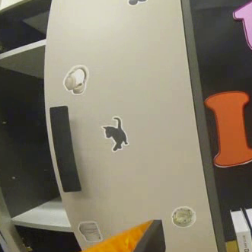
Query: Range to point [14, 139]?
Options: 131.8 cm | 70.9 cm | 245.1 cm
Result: 70.9 cm
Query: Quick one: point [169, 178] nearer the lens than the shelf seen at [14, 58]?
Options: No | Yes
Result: Yes
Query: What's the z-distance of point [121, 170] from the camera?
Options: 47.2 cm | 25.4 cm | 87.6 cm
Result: 47.2 cm
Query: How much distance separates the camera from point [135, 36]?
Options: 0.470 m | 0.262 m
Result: 0.470 m
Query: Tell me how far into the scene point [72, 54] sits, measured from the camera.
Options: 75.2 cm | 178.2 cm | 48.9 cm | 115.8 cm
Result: 48.9 cm
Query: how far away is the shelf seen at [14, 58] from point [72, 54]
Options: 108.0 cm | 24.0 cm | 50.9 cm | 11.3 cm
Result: 24.0 cm
